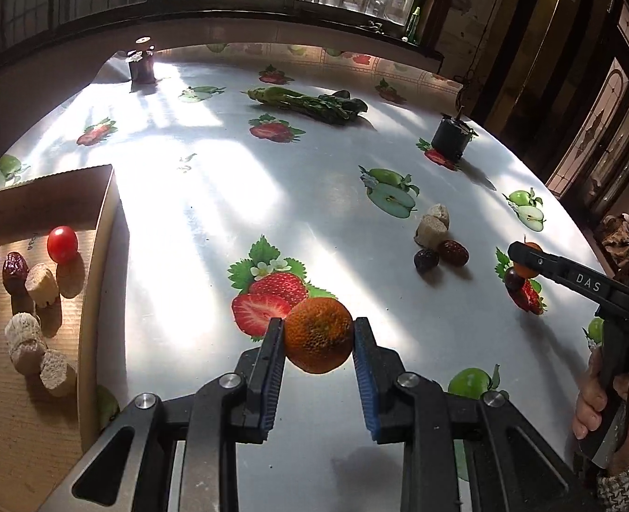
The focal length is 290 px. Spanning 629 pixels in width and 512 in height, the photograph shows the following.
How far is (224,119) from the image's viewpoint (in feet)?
1.163

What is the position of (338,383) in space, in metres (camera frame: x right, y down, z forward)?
(0.015, 0.080, 0.168)

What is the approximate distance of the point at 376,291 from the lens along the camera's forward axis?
0.719 ft

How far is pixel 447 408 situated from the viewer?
0.214 ft

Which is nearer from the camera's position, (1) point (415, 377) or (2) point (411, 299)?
(1) point (415, 377)

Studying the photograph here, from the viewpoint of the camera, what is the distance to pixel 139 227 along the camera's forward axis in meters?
0.212

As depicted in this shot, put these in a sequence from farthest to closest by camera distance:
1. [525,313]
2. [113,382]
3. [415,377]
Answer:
1. [525,313]
2. [113,382]
3. [415,377]

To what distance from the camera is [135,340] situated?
15.4 cm

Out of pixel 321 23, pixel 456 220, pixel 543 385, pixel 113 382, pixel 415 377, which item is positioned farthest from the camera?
pixel 321 23

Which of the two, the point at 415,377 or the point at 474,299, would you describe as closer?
the point at 415,377

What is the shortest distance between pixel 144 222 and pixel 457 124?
0.470m

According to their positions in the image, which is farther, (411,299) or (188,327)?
(411,299)

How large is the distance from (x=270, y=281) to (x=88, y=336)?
5.32 inches

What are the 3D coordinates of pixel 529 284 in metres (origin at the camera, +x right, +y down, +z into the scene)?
(0.250, 0.035, 0.264)

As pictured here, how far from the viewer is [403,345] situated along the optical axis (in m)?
0.194

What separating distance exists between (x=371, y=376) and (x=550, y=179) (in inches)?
115.74

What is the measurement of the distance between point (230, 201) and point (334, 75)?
1.582ft

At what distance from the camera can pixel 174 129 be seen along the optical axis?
12.53 inches

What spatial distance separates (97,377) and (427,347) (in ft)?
0.761

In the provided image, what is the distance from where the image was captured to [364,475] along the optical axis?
5.14 inches

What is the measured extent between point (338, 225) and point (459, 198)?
196 millimetres

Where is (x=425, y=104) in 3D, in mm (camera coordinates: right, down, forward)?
(273, -376, 599)

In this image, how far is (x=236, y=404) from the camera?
7.4cm
